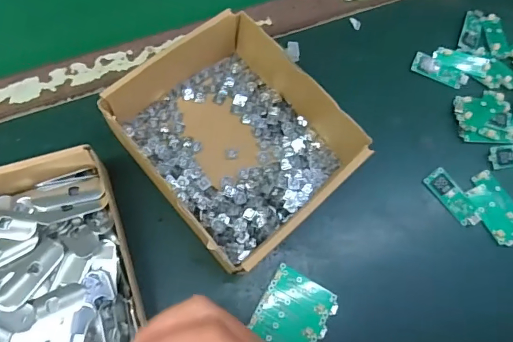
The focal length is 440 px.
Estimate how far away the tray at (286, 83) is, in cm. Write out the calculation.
Endpoints: (163, 49), (304, 220)
Physical span ≈ 17.8 cm
Span in pixels = √((304 - 163)² + (220 - 49)²) = 222 px
Distance = focal length × physical span / span in pixels = 440 × 17.8 / 222 = 35.3 cm
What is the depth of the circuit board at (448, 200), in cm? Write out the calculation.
Endpoints: (431, 172), (478, 223)
Physical span ≈ 5.8 cm
Span in pixels = √((478 - 431)² + (223 - 172)²) = 69 px
Distance = focal length × physical span / span in pixels = 440 × 5.8 / 69 = 37.0 cm
